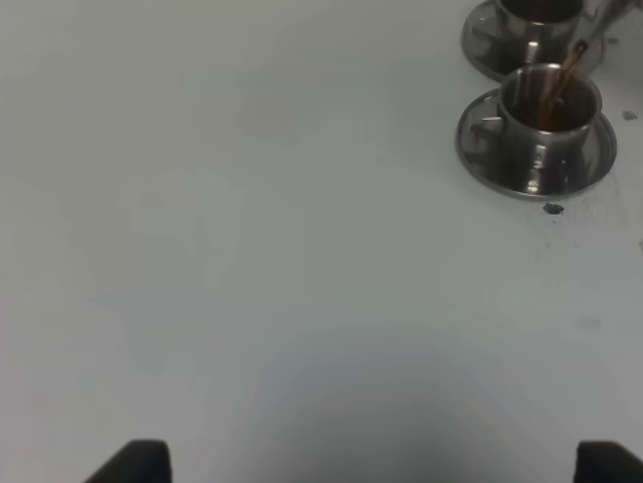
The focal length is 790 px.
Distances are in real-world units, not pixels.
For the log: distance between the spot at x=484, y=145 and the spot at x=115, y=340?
23.3 centimetres or so.
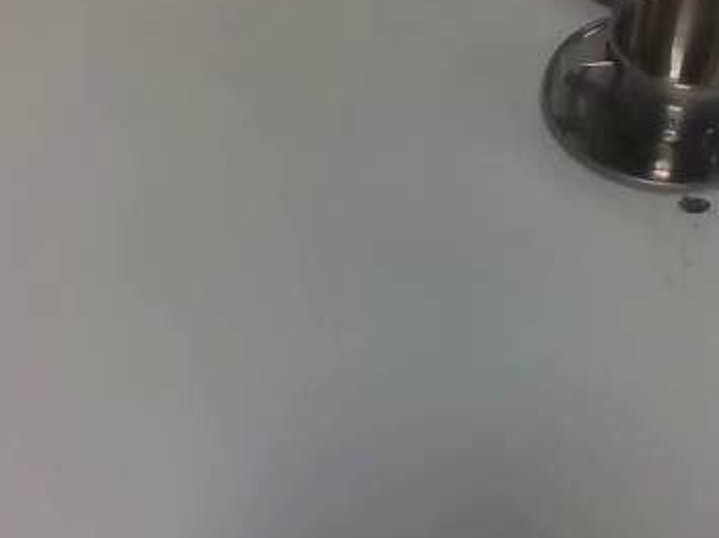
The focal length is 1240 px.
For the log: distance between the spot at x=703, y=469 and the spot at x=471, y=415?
7.4 centimetres or so.
